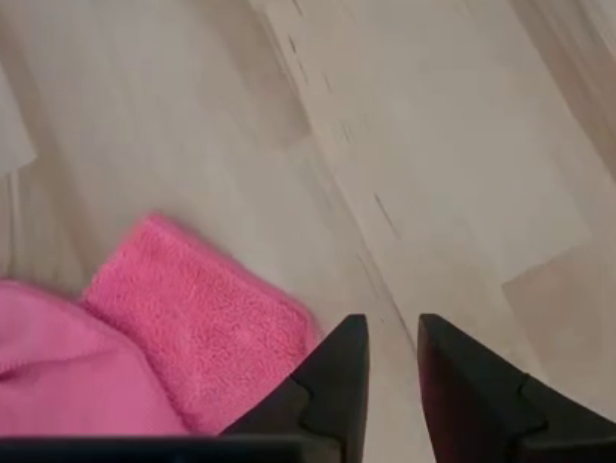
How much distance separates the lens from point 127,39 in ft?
0.87

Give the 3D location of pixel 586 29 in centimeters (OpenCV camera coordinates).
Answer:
(12.7, -9.2, 21.2)

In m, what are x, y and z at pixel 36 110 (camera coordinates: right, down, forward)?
(-0.142, -0.063, 0.273)

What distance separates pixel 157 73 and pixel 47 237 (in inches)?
4.00

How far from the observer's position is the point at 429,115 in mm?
225

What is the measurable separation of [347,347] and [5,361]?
8.70 inches

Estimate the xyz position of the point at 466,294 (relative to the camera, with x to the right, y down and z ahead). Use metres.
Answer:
(0.071, 0.028, 0.212)

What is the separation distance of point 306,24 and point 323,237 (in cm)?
10.5

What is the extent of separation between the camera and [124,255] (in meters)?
0.24

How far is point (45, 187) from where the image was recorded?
26.6cm

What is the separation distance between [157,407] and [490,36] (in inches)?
9.01

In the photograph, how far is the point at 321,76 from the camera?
9.40 inches

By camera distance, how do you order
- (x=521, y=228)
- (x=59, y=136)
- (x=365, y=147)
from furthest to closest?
(x=59, y=136)
(x=365, y=147)
(x=521, y=228)

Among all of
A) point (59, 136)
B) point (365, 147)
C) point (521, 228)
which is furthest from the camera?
point (59, 136)

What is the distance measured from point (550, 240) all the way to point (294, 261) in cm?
11.6

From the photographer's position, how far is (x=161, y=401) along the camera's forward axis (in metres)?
0.23

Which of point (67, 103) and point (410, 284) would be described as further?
point (67, 103)

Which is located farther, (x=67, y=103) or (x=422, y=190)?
(x=67, y=103)

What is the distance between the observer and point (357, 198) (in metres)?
0.23

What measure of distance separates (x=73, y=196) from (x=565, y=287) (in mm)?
243

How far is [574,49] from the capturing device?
0.21m

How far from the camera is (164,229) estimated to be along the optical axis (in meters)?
0.24
